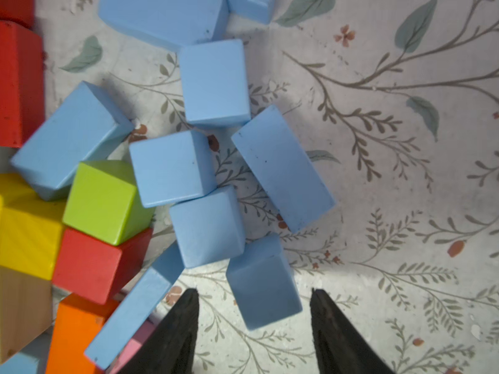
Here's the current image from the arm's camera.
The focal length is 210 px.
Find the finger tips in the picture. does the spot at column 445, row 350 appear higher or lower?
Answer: The spot at column 445, row 350 is lower in the picture.
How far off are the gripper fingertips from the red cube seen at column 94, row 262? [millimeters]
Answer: I'd put it at 83 millimeters.
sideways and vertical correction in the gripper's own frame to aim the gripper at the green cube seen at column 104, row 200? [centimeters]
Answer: The gripper should go 7.4 centimeters left and 3.6 centimeters up.
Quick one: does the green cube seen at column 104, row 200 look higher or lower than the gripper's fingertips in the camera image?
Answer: In the camera image, the green cube seen at column 104, row 200 appears higher than the gripper's fingertips.
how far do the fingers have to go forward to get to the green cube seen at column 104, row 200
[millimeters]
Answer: 24 millimeters in the pointing direction.
